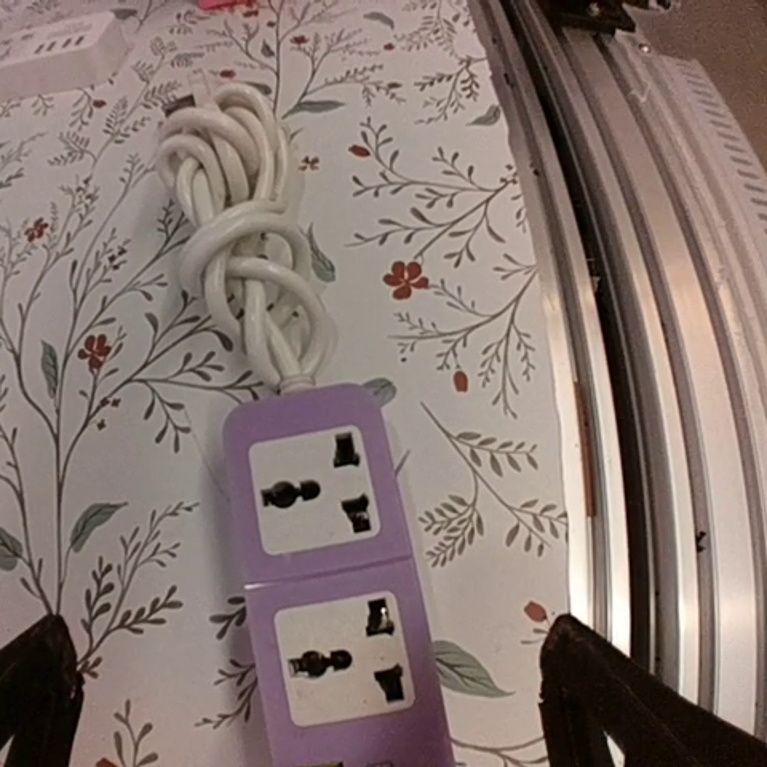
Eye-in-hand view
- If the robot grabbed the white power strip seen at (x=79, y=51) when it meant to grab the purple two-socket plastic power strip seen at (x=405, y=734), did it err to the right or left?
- left
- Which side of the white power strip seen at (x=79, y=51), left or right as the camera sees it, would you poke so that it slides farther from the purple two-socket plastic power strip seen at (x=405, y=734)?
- right
